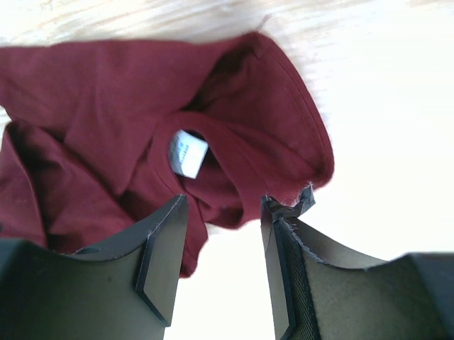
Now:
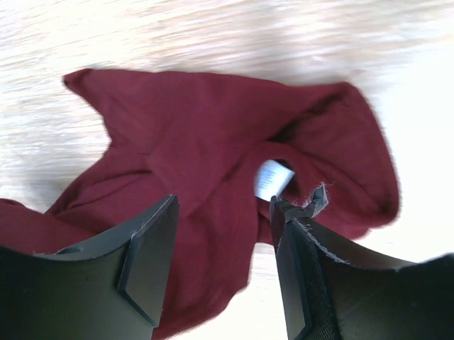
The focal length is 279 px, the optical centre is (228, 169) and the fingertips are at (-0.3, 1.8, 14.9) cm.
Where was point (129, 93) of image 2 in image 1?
[26, 73]
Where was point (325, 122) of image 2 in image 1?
[241, 82]
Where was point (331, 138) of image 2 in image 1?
[252, 99]
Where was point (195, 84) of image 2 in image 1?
[97, 55]
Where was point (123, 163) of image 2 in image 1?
[35, 153]
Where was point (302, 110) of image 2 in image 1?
[212, 69]
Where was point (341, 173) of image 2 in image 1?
[268, 138]
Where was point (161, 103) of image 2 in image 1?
[64, 81]
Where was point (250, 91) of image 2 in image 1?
[158, 55]
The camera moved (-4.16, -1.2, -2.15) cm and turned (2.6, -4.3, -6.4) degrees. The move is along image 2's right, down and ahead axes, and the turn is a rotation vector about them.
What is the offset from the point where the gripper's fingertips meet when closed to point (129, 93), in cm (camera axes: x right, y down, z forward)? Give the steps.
Same point in image 1: (26, 73)
Lens distortion: small
With the camera's turn undone = (26, 73) rotated by (-2.6, 4.3, 6.4) degrees = (69, 72)
Parallax in x = 69 − 129 = -60 px
Pixels from centre = 69 − 228 = -159 px
Depth = (focal length × move right − pixels from centre × move ahead) / parallax = (279 × (-4.16) − (-159) × (-2.15)) / (-60) = (-1160.64 − 341.85) / (-60) = -1502.49 / (-60) = 25.0 cm
Right of the camera = (x − centre x) × depth / focal length = (129 − 228) × 25.0 / 279 = -8.9 cm
Down from the camera = (y − centre y) × depth / focal length = (93 − 169) × 25.0 / 279 = -6.8 cm
From the fingertips = (right, down, depth) − fingertips = (-8.9, -6.8, 25.0) − (-0.3, 1.8, 14.9) = (-8.6, -8.6, 10.1) cm
Between the fingers? no
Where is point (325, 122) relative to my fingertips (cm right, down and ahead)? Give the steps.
Same point in image 1: (241, 82)
Lens distortion: small
With the camera's turn undone = (241, 82) rotated by (-2.6, 4.3, 6.4) degrees = (271, 98)
Parallax in x = 271 − 325 = -54 px
Pixels from centre = 271 − 228 = 43 px
Depth = (focal length × move right − pixels from centre × move ahead) / parallax = (279 × (-4.16) − 43 × (-2.15)) / (-54) = (-1160.64 − (-92.45)) / (-54) = -1068.19 / (-54) = 19.8 cm
Right of the camera = (x − centre x) × depth / focal length = (325 − 228) × 19.8 / 279 = 6.9 cm
Down from the camera = (y − centre y) × depth / focal length = (122 − 169) × 19.8 / 279 = -3.3 cm
From the fingertips = (right, down, depth) − fingertips = (6.9, -3.3, 19.8) − (-0.3, 1.8, 14.9) = (7.2, -5.1, 4.9) cm
Between the fingers? no
